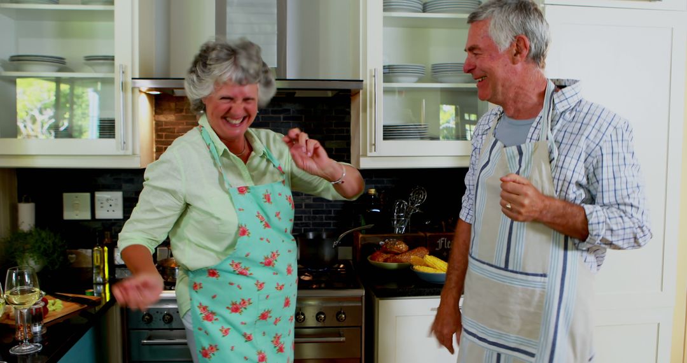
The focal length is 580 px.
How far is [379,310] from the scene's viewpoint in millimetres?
2432

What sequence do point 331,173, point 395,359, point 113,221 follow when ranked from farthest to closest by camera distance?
point 113,221 → point 395,359 → point 331,173

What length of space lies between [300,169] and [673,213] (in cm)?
149

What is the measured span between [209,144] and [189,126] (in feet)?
4.45

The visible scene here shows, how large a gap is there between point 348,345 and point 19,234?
5.14ft

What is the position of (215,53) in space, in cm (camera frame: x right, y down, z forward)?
(-35, -35, 159)

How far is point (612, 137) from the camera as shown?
142 centimetres

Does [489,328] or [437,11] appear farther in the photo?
[437,11]

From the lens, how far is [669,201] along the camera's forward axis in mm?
2260

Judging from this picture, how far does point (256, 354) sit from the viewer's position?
1.69 metres

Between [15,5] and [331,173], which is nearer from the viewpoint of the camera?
[331,173]

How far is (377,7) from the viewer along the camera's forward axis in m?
2.56

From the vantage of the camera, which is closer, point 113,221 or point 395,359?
point 395,359

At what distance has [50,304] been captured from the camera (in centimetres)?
217

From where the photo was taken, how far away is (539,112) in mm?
1587

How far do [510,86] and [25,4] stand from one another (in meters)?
2.09

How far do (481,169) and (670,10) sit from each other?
120 cm

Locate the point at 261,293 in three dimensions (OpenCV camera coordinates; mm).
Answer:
(-235, 321, 1682)

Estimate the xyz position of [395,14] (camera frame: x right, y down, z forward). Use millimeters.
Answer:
(231, -743, 2602)

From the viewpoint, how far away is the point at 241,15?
259 cm

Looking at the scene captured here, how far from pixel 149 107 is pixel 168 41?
0.34 m

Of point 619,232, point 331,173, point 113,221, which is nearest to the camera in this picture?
point 619,232

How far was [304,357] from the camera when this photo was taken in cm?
246
